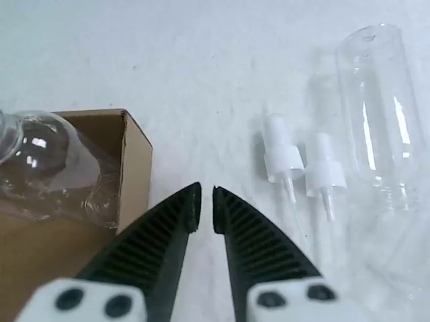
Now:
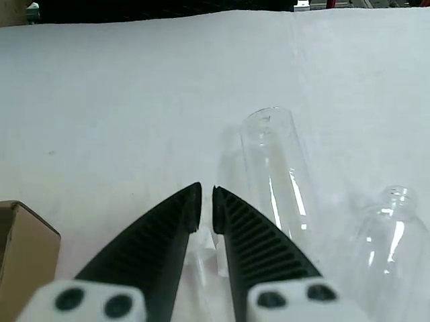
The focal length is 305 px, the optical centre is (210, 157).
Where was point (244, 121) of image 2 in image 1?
[339, 40]
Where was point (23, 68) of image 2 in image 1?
out of view
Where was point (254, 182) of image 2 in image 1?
[347, 107]
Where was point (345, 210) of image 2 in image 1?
out of view
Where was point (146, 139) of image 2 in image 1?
[230, 57]
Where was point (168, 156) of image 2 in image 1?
[253, 76]
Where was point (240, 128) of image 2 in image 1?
[334, 48]
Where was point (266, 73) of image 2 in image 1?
out of view
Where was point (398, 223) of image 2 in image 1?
out of view
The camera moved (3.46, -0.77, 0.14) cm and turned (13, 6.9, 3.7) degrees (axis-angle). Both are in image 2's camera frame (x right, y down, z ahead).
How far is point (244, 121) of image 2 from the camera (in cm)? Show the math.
Same point in image 1: (339, 40)
Lens distortion: small
Without the rotation = (339, 40) rotated by (-13, -6.9, -3.7) degrees = (287, 111)
Shift in x = 287 - 244 = 43 px
Pixels from centre = 287 - 210 = 77 px
Depth = (focal length * move right - pixels from centre * move ahead) / shift = (305 * 3.46 - 77 * 0.14) / 43 = (1055.3 - 10.78) / 43 = 1044.52 / 43 = 24.3 cm
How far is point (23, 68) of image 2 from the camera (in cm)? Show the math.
Same point in image 1: out of view, so can't triangulate
Estimated depth ~ 31.5 cm
